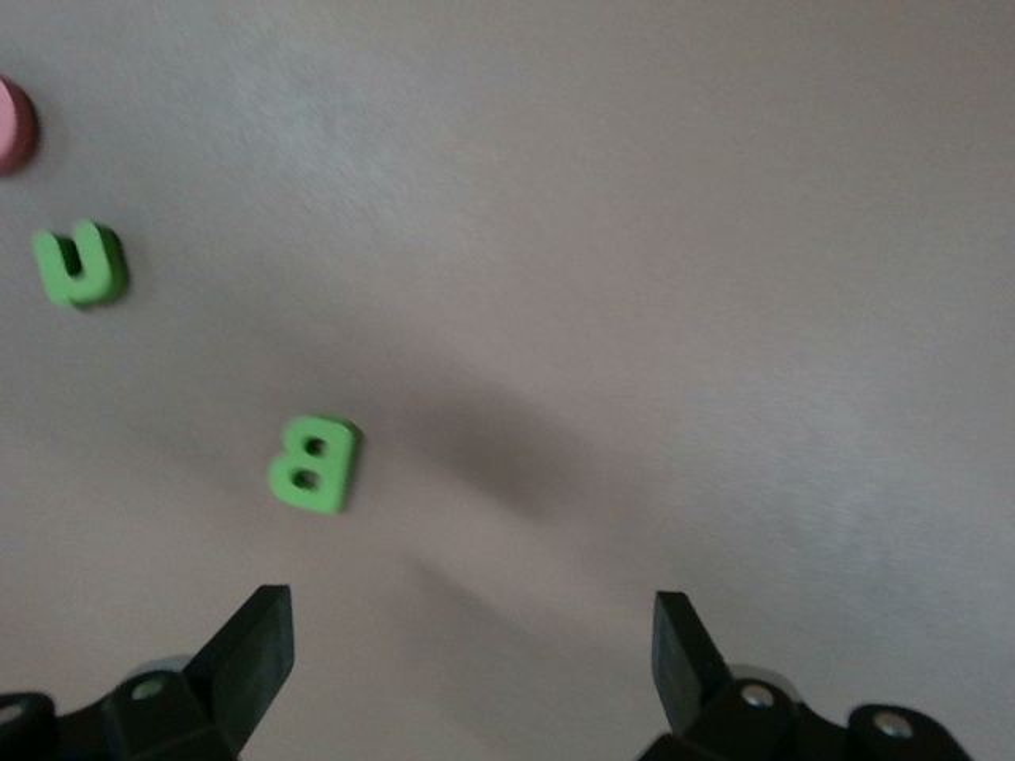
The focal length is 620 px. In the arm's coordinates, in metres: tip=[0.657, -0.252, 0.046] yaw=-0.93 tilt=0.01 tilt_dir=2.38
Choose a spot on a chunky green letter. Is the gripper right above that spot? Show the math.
Chunky green letter: at (308, 476)
Spot straight below the gripper: (485, 551)
Error right in the image ≈ -0.061 m
Error up in the image ≈ 0.028 m
Image right, in the arm's axes = (cos(yaw), sin(yaw)) = (cos(-0.93), sin(-0.93)) = (0.598, -0.802)
Image up, in the arm's axes = (-sin(yaw), cos(yaw)) = (0.802, 0.598)
Move = error right × image right + error up × image up = -0.061 × (0.598, -0.802) + 0.028 × (0.802, 0.598) = (-0.014, 0.066) m
Goal = tip + move = (0.657, -0.252) + (-0.014, 0.066) = (0.643, -0.186) m
Distance to move = √((-0.014)² + 0.066²) = 0.067 m
Lined up (within 0.02 m)? 0.067 ≥ 0.02, so no
